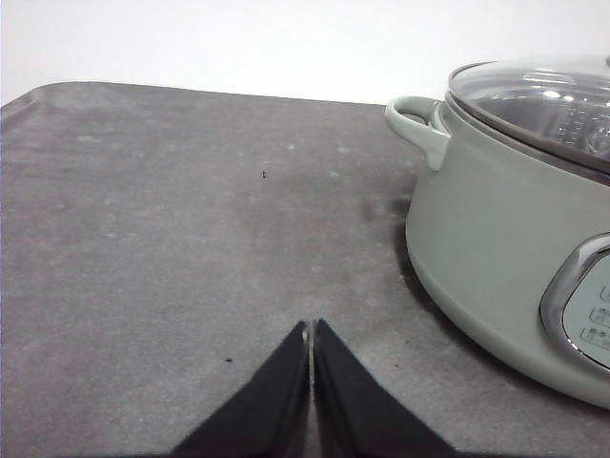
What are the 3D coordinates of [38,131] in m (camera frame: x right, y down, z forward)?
(-0.330, -0.115, 0.514)

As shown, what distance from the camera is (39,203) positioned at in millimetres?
383

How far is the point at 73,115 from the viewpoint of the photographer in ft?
1.865

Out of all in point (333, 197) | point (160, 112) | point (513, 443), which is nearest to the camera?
point (513, 443)

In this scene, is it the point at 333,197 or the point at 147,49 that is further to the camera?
the point at 147,49

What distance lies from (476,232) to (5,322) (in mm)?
289

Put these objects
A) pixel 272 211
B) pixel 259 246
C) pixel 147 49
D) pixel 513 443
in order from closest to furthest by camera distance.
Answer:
pixel 513 443, pixel 259 246, pixel 272 211, pixel 147 49

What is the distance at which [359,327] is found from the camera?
0.952ft

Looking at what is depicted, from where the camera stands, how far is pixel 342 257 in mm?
356

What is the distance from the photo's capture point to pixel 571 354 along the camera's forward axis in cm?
21.5

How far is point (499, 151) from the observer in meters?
0.222

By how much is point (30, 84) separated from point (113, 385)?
2.135ft

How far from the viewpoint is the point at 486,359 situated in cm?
27.7

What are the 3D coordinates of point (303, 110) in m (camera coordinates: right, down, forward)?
(-0.022, -0.184, 0.673)

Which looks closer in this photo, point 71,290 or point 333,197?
point 71,290

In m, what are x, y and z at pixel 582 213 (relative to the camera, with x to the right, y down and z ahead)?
(0.118, -0.007, 0.194)

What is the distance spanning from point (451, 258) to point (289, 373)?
190 mm

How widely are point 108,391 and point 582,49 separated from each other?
2.681 feet

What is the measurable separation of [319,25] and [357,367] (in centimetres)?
66.6

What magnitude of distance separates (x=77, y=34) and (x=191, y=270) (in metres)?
0.536

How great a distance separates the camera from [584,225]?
0.640 feet

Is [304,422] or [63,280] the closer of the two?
[304,422]

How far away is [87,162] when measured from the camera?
0.457m
